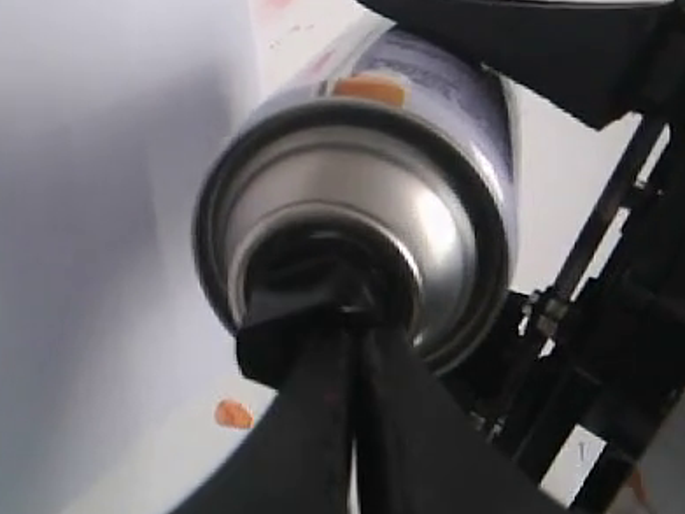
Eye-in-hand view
Compute the depth of point (x=291, y=399) in camera coordinates. In inches, please. A rough figure will do. Return JSON. Answer: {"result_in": 4}
How far does the camera sit from point (x=496, y=381), in inches? A rough figure will do. Return JSON. Answer: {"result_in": 7}
So how far is the nozzle seen at (x=314, y=285) from point (x=501, y=14), in inches? A rough figure will do. Return JSON. Answer: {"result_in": 3}
Between point (x=338, y=314) and point (x=501, y=14), what's closest to the camera? Return JSON. Answer: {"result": "point (x=338, y=314)"}
Looking from the camera, how much further away is point (x=586, y=328) than the nozzle seen at (x=314, y=285), in inches? A rough figure will do. Return JSON. Answer: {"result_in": 2}
Range to point (x=141, y=462), in inches? A rough figure will do. Return JSON. Answer: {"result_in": 11}
How far from point (x=338, y=314) is point (x=141, y=462), in inches? A rough figure will do. Return JSON. Answer: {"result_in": 7}
